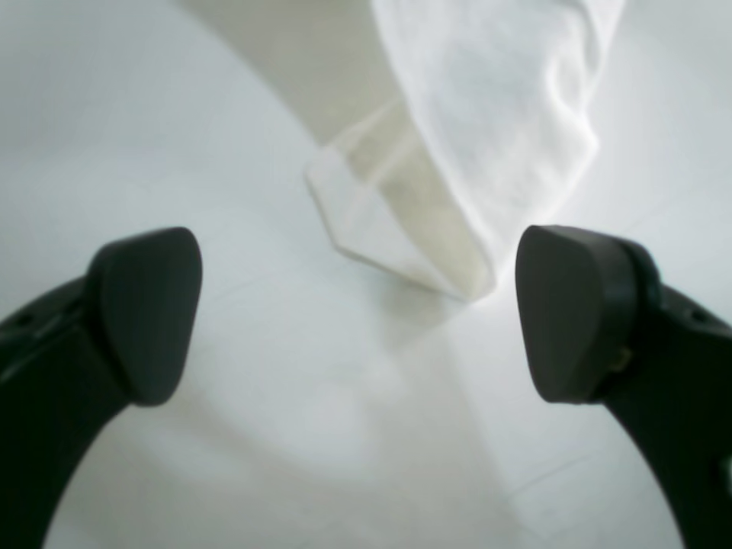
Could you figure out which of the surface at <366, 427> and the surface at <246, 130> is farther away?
Farther: the surface at <246, 130>
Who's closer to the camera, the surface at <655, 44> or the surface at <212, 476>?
The surface at <212, 476> is closest.
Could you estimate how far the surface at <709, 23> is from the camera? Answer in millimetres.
The depth is 202 mm.
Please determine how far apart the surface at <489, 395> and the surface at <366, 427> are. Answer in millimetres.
Roughly 48 mm in a straight line.
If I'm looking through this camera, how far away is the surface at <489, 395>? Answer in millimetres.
156 mm or so.
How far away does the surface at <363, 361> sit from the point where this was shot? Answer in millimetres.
Approximately 164 mm.
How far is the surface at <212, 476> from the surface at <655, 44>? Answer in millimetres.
Estimated: 276 mm.
